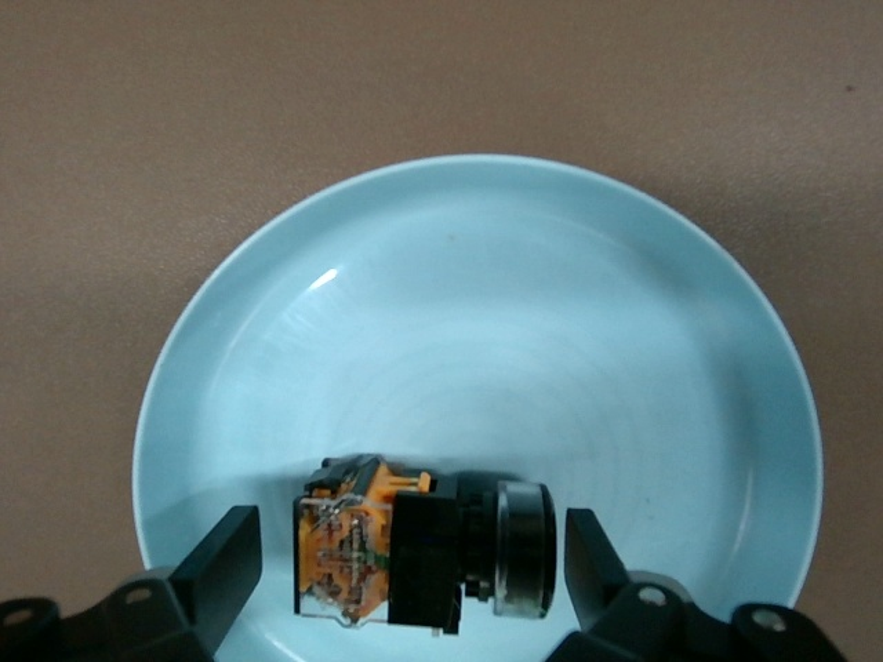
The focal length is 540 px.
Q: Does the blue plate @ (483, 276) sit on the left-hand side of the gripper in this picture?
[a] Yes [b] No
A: b
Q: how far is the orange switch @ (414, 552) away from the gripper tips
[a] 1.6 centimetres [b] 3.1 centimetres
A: b
